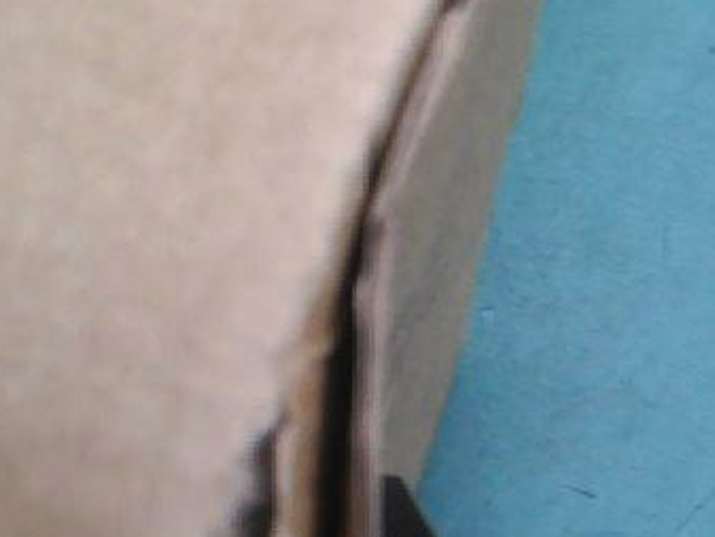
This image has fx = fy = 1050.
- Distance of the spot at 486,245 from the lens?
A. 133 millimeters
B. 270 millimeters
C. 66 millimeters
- B. 270 millimeters
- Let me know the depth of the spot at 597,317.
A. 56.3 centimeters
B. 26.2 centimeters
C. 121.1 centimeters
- B. 26.2 centimeters
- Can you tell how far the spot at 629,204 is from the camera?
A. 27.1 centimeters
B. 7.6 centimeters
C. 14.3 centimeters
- A. 27.1 centimeters
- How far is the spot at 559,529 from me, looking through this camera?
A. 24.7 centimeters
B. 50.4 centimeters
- A. 24.7 centimeters
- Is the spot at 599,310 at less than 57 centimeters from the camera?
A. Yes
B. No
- A. Yes
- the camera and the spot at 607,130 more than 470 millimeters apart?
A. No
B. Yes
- A. No
